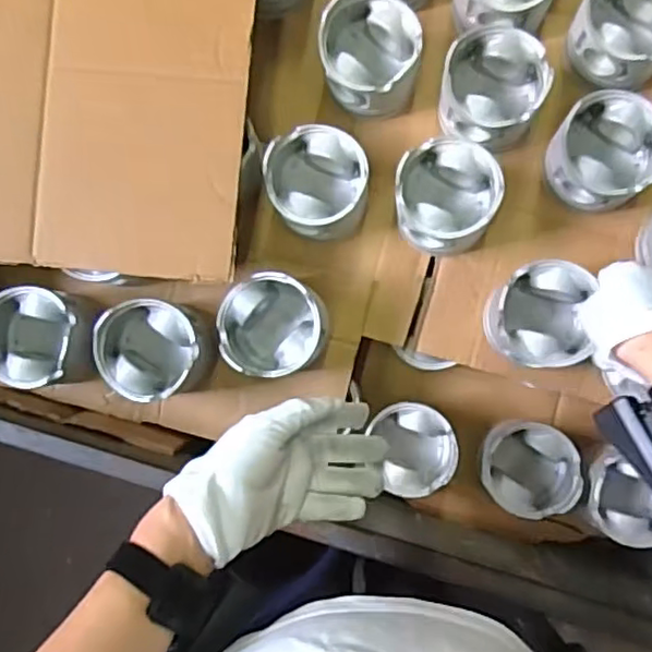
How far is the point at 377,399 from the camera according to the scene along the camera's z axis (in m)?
0.770

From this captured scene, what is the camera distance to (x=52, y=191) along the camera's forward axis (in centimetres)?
61.1

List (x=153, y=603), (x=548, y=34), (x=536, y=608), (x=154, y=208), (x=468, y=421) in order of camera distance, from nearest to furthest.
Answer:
(x=153, y=603) → (x=536, y=608) → (x=154, y=208) → (x=548, y=34) → (x=468, y=421)

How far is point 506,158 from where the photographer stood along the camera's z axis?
687mm

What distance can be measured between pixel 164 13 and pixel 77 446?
391 millimetres

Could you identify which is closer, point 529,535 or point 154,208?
point 154,208

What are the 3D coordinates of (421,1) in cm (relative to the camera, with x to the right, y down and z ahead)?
(9.4, -32.1, 67.7)

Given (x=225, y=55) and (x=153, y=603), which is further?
(x=225, y=55)

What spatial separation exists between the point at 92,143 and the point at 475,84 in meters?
0.359

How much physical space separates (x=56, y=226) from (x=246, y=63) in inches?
8.74

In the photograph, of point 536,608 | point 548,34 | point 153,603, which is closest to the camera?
point 153,603

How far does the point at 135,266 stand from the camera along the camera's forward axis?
0.616 m

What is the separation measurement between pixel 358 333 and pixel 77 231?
10.89 inches

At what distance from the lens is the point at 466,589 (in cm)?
55.8

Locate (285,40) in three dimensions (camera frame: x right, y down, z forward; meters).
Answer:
(-0.041, -0.287, 0.689)

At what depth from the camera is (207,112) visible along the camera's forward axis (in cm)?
59.2

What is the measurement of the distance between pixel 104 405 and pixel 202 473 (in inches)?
11.80

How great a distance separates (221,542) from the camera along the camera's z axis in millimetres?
447

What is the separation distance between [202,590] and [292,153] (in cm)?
40.2

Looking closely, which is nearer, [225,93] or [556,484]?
[225,93]

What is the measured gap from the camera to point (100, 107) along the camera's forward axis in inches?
23.66

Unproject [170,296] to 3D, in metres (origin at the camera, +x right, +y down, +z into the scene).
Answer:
(-0.158, -0.031, 0.696)

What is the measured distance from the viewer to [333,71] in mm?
621
